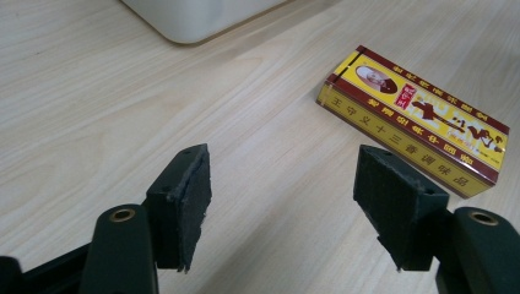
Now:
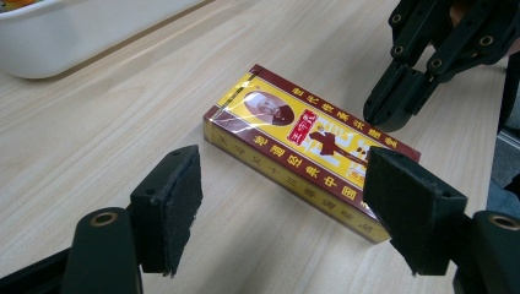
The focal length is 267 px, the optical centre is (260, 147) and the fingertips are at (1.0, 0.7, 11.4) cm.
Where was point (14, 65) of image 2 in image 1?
[169, 30]
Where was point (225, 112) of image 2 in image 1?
[341, 78]
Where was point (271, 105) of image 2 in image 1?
[378, 78]
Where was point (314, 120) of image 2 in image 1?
[414, 92]
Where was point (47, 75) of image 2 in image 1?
[191, 41]
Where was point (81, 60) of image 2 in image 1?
[216, 31]
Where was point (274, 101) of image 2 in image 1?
[379, 74]
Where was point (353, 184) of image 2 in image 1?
[453, 143]
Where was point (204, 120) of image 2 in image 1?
[324, 84]
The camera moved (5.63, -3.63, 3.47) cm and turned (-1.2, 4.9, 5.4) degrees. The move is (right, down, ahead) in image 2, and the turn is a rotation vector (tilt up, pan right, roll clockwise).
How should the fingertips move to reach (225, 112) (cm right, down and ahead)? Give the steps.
Same point in image 1: (341, 78)
Lens distortion: small
Without the rotation = (341, 78) rotated by (1.2, -4.9, -5.4) degrees = (310, 67)
Shift in x = 310 - 225 = 85 px
Pixels from centre = 310 - 260 = 50 px
Depth = (focal length × move right - pixels from centre × move ahead) / shift = (267 × 5.63 - 50 × 3.47) / 85 = (1503.21 - 173.5) / 85 = 1329.71 / 85 = 15.6 cm
Right of the camera = (x - centre x) × depth / focal length = (225 - 260) × 15.6 / 267 = -2.0 cm
Down from the camera = (y - centre y) × depth / focal length = (112 - 147) × 15.6 / 267 = -2.0 cm
From the fingertips = (right, down, depth) - fingertips = (-2.0, -2.0, 15.6) - (1.0, 0.7, 11.4) = (-3.0, -2.7, 4.2) cm
Would closing now pinch that exact spot? no
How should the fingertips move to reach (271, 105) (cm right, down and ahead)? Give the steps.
Same point in image 1: (378, 78)
Lens distortion: small
Without the rotation = (378, 78) rotated by (1.2, -4.9, -5.4) degrees = (345, 65)
Shift in x = 345 - 271 = 74 px
Pixels from centre = 345 - 260 = 85 px
Depth = (focal length × move right - pixels from centre × move ahead) / shift = (267 × 5.63 - 85 × 3.47) / 74 = (1503.21 - 294.95) / 74 = 1208.26 / 74 = 16.3 cm
Right of the camera = (x - centre x) × depth / focal length = (271 - 260) × 16.3 / 267 = 0.7 cm
Down from the camera = (y - centre y) × depth / focal length = (105 - 147) × 16.3 / 267 = -2.6 cm
From the fingertips = (right, down, depth) - fingertips = (0.7, -2.6, 16.3) - (1.0, 0.7, 11.4) = (-0.3, -3.3, 4.9) cm
Would closing now pinch that exact spot? no
